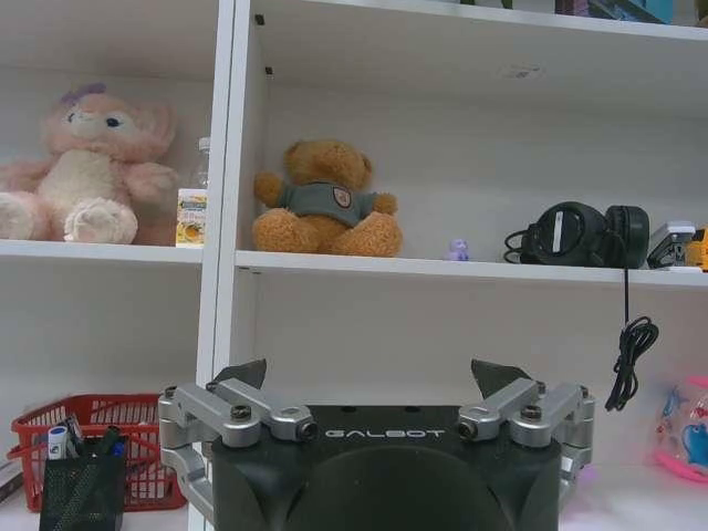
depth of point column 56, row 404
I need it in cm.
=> 65.6 cm
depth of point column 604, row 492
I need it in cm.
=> 68.6 cm
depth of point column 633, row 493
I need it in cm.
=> 68.7 cm
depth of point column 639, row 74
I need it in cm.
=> 70.0 cm
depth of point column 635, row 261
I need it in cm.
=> 61.0 cm
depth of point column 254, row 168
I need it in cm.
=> 65.8 cm
